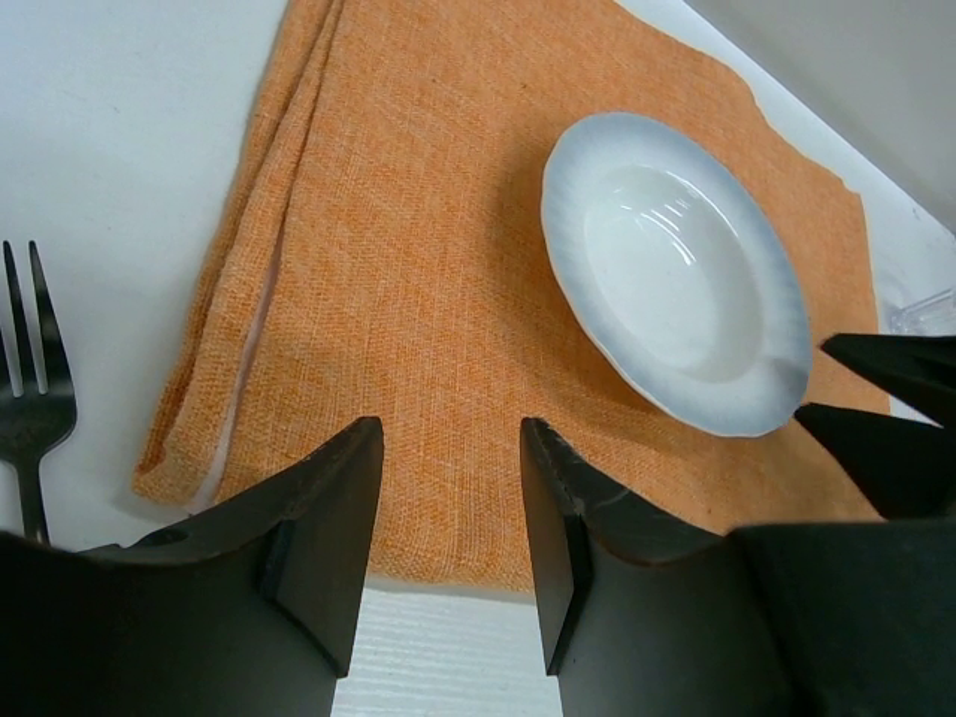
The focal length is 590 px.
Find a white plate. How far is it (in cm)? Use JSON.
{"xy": [672, 268], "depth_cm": 32.8}
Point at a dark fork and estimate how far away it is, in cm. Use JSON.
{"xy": [38, 421], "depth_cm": 16.6}
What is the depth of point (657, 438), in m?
0.281
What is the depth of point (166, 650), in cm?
5.3
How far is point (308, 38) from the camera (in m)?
0.255
